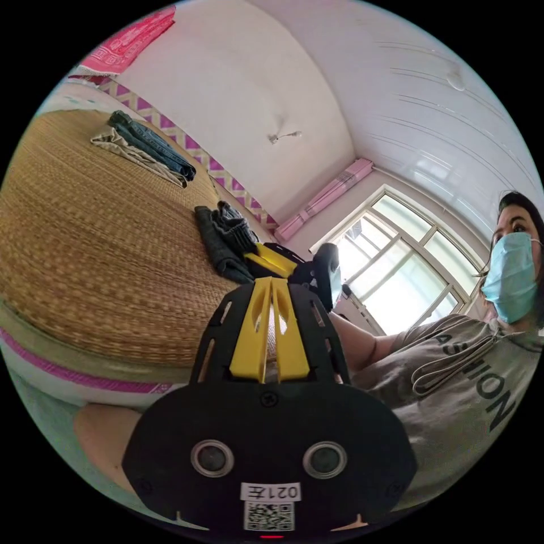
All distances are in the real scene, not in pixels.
The segment joining the spot at pixel <181, 374> and the spot at pixel <380, 314> has a length of one hundred ninety-five centimetres.
The spot at pixel <400, 320> lies at roughly one hundred forty centimetres from the camera.
Going straight from the spot at pixel <375, 247> to the spot at pixel <408, 231> covers fifty-three centimetres.
